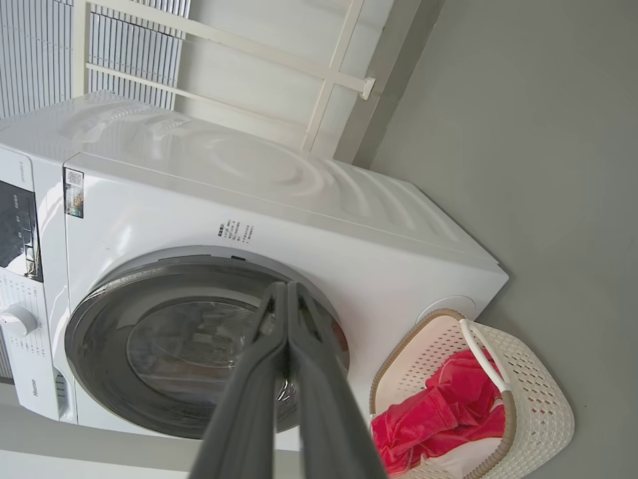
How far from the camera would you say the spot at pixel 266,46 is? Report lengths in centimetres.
105.7cm, roughly.
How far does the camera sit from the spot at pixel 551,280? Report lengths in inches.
About 20.2in.
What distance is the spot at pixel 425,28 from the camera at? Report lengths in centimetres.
The spot at pixel 425,28 sits about 100.8cm away.
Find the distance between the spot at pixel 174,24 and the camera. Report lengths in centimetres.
Somewhere near 98.3cm.
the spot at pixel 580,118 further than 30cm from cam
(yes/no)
yes
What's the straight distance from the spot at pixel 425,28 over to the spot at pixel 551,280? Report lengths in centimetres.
Around 84.8cm, point to point.
